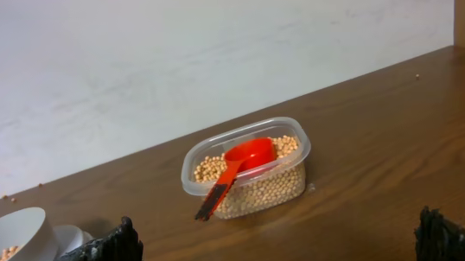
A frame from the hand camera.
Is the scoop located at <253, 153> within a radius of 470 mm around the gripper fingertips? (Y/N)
Y
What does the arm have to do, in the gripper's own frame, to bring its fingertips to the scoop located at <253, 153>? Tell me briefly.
Shift 23 mm left, 79 mm down and 231 mm forward.
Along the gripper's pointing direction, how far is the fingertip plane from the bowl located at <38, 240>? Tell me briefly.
153 mm or so.
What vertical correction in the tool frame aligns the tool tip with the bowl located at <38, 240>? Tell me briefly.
Move 145 mm down.
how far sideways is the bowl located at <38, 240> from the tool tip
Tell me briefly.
About 250 mm left.
